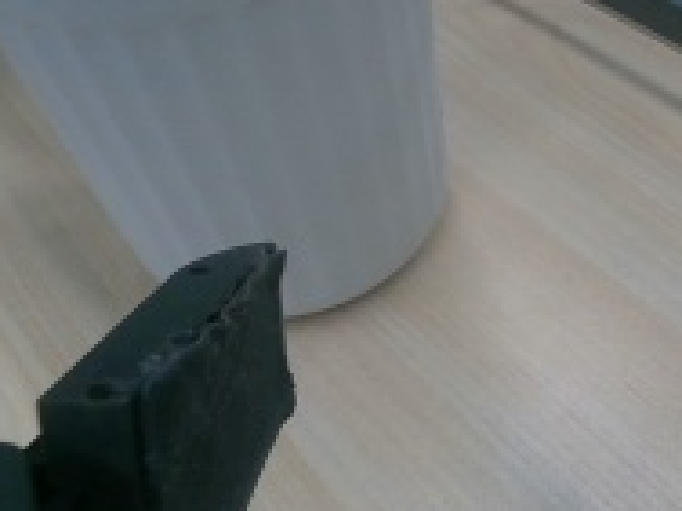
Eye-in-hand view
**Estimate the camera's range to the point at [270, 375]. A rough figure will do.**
~4 inches

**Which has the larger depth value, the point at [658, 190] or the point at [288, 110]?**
the point at [658, 190]

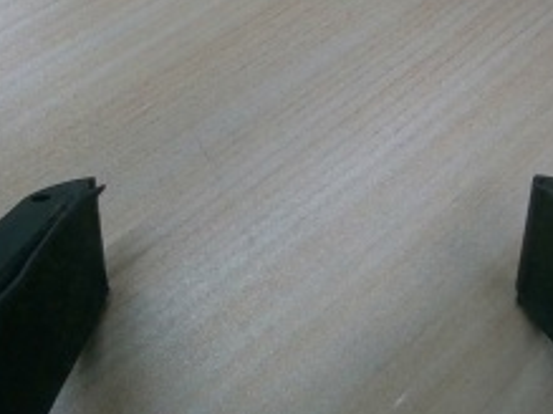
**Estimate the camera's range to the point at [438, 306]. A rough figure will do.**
~4 inches

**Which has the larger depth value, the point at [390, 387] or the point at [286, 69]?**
the point at [286, 69]

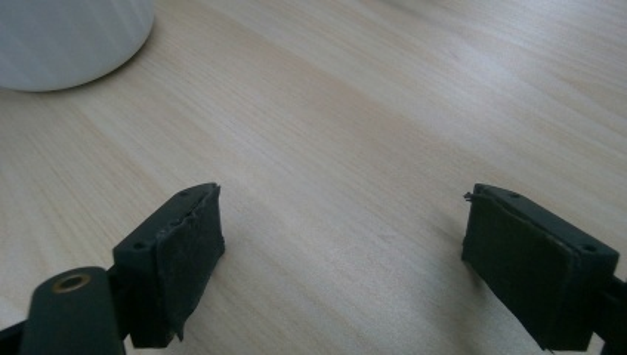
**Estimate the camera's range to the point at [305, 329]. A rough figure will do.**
~4 inches

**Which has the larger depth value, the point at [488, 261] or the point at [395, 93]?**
the point at [395, 93]

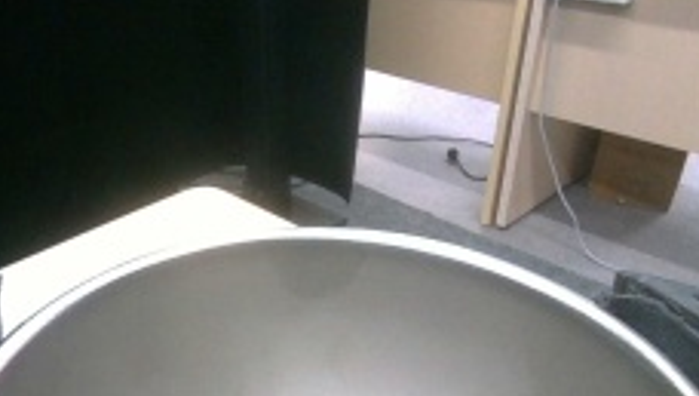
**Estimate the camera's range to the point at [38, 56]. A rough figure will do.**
~40 inches

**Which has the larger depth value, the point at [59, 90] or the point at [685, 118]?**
the point at [685, 118]

